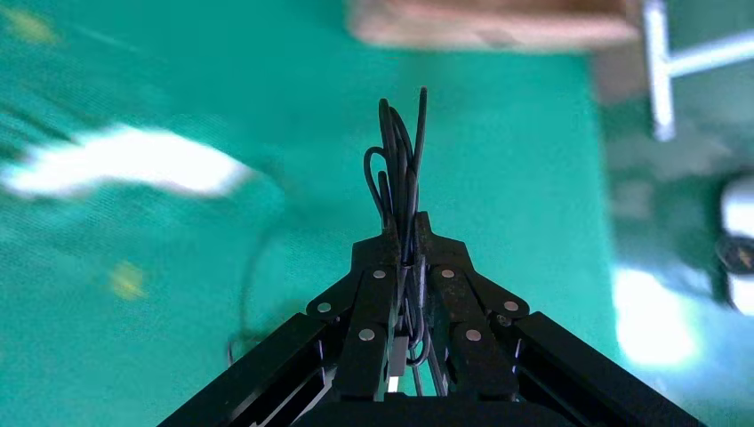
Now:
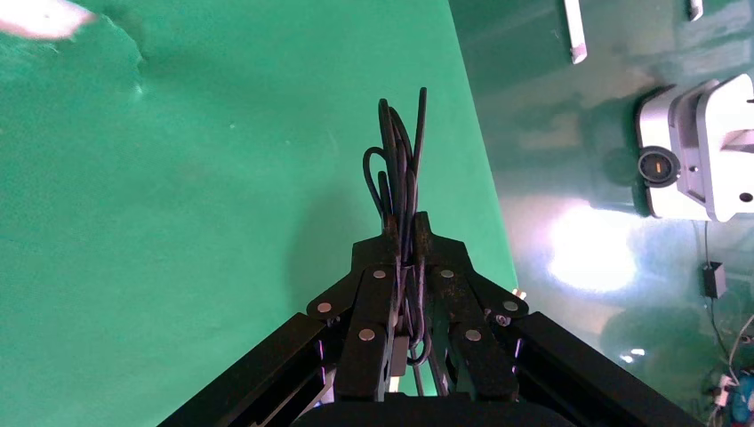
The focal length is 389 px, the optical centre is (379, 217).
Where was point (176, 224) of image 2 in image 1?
hidden
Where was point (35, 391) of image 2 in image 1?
out of view
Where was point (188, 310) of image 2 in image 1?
out of view
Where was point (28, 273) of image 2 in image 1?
out of view
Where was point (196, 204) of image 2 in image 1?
hidden
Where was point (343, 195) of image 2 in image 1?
hidden
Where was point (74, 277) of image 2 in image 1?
out of view
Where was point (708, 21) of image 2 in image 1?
out of view
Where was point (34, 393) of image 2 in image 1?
out of view
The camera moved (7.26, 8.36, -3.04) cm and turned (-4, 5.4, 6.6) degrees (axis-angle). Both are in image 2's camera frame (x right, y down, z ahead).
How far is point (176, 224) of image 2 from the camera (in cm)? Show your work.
Match in image 1: hidden, so can't triangulate
Depth by eye ~ 26.4 cm
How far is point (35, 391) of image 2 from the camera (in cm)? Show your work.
Match in image 1: out of view, so can't triangulate
Depth by eye ~ 23.7 cm
